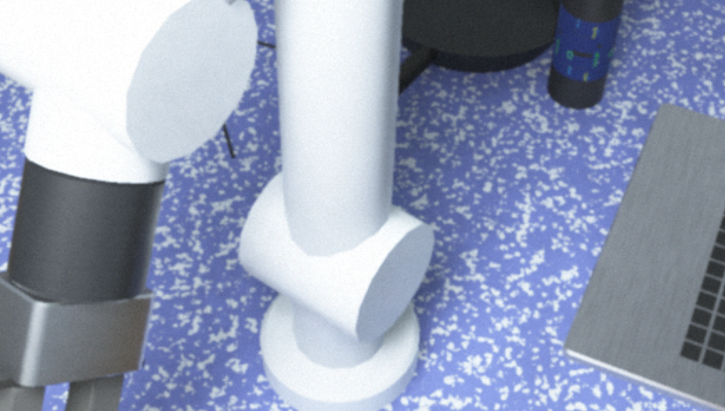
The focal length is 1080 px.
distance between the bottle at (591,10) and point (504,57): 11.9 cm
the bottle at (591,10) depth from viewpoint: 99.7 cm
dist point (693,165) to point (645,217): 9.0 cm
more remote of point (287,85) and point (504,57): point (504,57)
